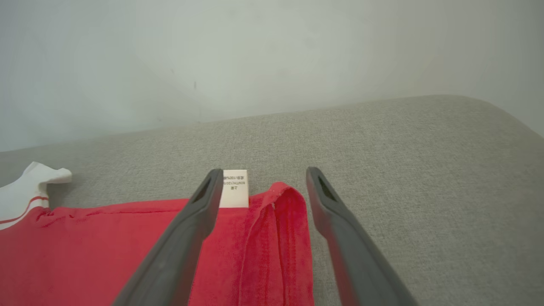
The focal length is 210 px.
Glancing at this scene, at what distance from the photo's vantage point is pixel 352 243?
0.070 meters

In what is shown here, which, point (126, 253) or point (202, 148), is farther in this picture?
point (202, 148)

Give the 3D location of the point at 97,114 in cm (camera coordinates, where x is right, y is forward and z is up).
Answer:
(-40.9, 47.7, 13.1)

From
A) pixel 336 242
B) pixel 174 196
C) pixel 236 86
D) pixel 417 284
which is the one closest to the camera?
pixel 336 242

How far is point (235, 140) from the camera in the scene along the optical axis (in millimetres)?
275

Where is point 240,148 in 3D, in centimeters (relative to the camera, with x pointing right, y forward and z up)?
(-3.9, 25.8, 2.6)

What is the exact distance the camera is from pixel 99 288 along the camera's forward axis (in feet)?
0.502

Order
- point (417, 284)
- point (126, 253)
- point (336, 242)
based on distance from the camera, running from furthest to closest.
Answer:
point (126, 253), point (417, 284), point (336, 242)

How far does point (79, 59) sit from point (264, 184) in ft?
1.552

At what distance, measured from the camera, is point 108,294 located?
5.86 inches

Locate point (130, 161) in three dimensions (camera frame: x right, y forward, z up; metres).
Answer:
(-0.190, 0.276, 0.011)

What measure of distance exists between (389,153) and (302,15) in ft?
0.899

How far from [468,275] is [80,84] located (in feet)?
2.178

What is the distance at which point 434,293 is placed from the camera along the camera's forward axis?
0.423 ft

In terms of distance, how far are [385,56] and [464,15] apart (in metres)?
0.130

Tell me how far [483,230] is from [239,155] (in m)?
0.230

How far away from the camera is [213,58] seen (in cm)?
38.8

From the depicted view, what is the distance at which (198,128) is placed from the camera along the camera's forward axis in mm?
321

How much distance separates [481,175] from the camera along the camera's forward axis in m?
0.186

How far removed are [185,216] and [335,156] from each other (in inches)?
7.06

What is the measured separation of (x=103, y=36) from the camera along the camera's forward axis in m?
0.364

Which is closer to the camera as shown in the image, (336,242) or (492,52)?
(336,242)

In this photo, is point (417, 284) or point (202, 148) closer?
point (417, 284)
